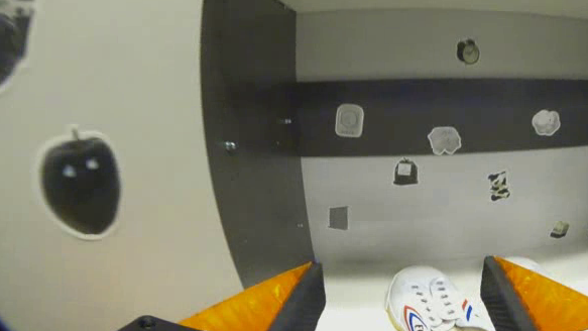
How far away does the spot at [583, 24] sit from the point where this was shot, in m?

around 0.290m

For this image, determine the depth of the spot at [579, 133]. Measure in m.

around 0.355m

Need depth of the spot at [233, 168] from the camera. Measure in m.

around 0.293m

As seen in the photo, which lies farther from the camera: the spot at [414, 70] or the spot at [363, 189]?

the spot at [363, 189]

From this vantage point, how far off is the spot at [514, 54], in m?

around 0.347m

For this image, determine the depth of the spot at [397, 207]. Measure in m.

around 0.479m

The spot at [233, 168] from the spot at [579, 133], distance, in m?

around 0.499m

